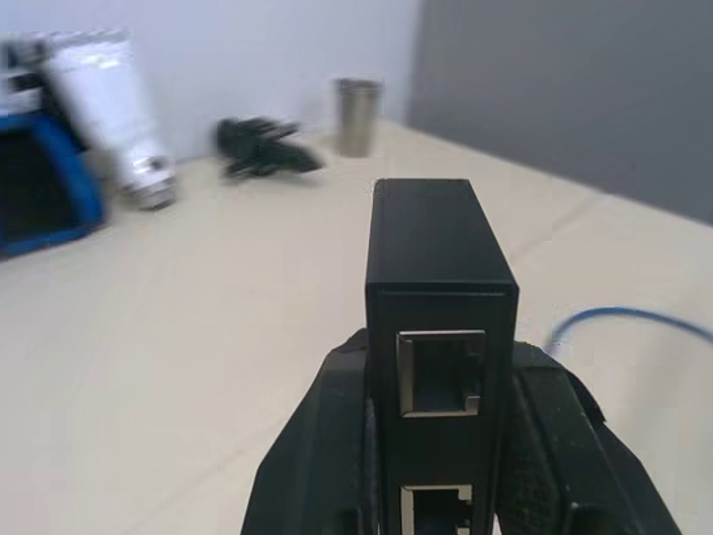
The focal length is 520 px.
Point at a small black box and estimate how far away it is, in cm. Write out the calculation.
Pixel: (441, 293)
Edge pixels: (369, 372), (510, 372)
Size in pixels = 510 - 369 = 141 px
True size: about 2.0 cm
Distance from the camera = focal length * true size / size in pixels = 520 * 2.0 / 141 = 7.4 cm
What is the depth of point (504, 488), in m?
0.077
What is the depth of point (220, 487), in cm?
25.2
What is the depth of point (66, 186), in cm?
44.9
